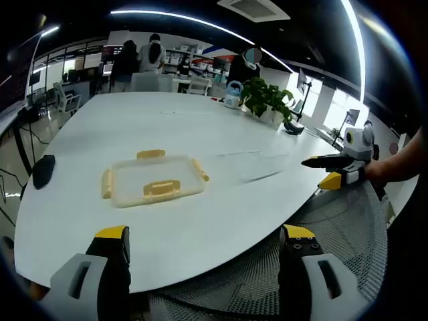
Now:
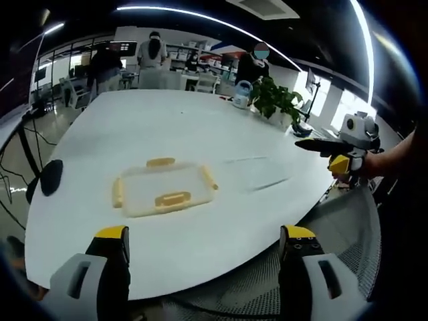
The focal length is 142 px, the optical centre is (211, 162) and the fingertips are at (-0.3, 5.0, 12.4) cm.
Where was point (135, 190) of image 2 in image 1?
[125, 181]
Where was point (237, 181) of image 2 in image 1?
[229, 173]
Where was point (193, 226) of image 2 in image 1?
[183, 216]
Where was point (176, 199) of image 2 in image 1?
[165, 188]
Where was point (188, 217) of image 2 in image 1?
[179, 207]
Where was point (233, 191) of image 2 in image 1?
[225, 182]
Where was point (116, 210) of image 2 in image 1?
[105, 201]
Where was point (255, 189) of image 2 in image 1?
[248, 181]
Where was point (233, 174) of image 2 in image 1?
[224, 166]
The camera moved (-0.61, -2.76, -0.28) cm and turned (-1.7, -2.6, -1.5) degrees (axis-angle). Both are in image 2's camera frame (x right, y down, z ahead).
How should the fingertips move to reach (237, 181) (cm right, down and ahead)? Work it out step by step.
Same point in image 1: (229, 173)
Lens distortion: small
Without the rotation = (229, 173) rotated by (1.7, 2.6, 1.5) degrees = (235, 169)
Shift in y = 169 - 181 = -12 px
Pixels from centre = 169 - 162 = 7 px
Depth = (focal length * move down - pixels from centre * move ahead) / shift = (142 * (-2.76) - 7 * (-0.28)) / (-12) = (-391.92 - (-1.96)) / (-12) = -389.96 / (-12) = 32.5 cm
Right of the camera ≈ 6.2 cm
Down from the camera ≈ 4.5 cm
From the fingertips = (right, down, depth) - fingertips = (6.2, 4.5, 32.5) - (-0.3, 5.0, 12.4) = (6.5, -0.5, 20.1) cm
Would the fingertips close on that exact spot? no
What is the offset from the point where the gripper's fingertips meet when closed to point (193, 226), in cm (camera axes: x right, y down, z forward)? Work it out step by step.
Same point in image 1: (183, 216)
Lens distortion: too large to triangulate
Estimated depth ≈ 20.8 cm
Right of the camera ≈ -2.8 cm
Down from the camera ≈ 10.2 cm
From the fingertips = (right, down, depth) - fingertips = (-2.8, 10.2, 20.8) - (-0.3, 5.0, 12.4) = (-2.5, 5.2, 8.4) cm
Would the fingertips close on that exact spot? no
